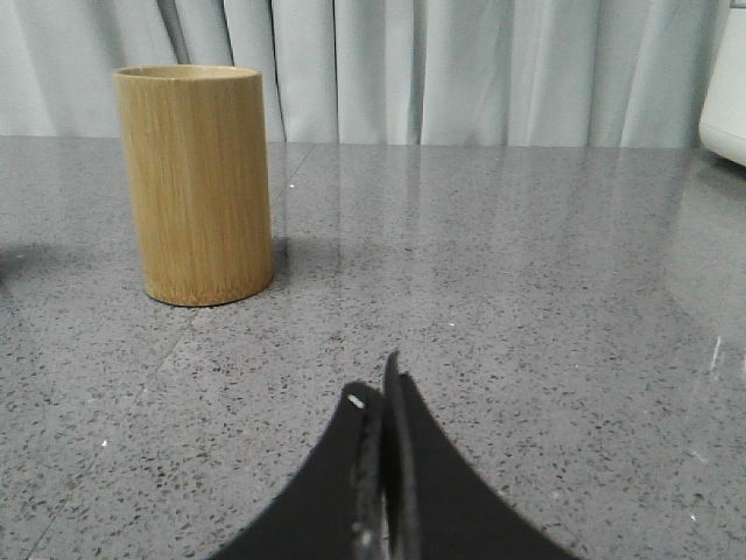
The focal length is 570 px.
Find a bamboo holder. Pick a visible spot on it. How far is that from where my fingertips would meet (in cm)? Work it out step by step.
Where the fingertips would meet: pixel (384, 424), depth ≈ 11.7 cm
Bamboo holder: pixel (199, 186), depth ≈ 31.4 cm
Forward = object depth - fingertip depth = 31.4 - 11.7 = 19.7 cm
Right of the fingertips ≈ -9.6 cm
Down from the fingertips ≈ -7.6 cm
Straight-line distance = √(forward² + right² + down²) = √(19.7² + (-9.6)² + (-7.6)²) = 23.2 cm
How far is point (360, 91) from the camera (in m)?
0.732
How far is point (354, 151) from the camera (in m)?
0.722
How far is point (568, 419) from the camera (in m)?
0.251
